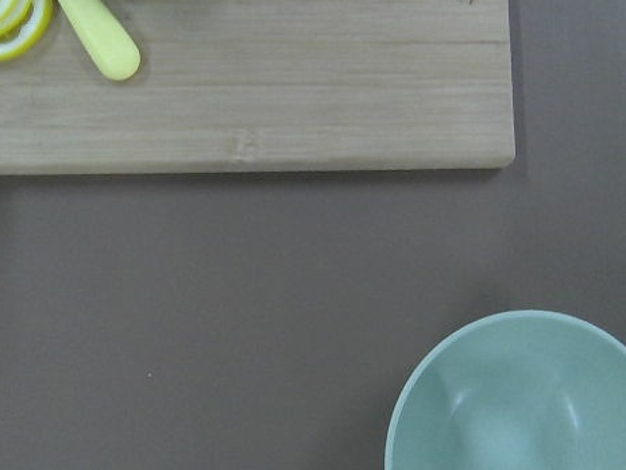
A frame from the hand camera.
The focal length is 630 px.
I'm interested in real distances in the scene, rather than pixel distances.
The point at 42,376 lies at a distance from the point at 449,296 of about 219 mm.
From the viewpoint of this photo, the point at 323,374 is 331 mm away.
The distance from the camera to the point at 252,374 is 329 mm.
The point at 437,100 sits 336 mm from the camera.
Measured point to point, the point at 611,230 and the point at 323,374 are 179 mm apart.
The straight-line distance between the point at 437,100 and the point at 73,139 is 190 mm.
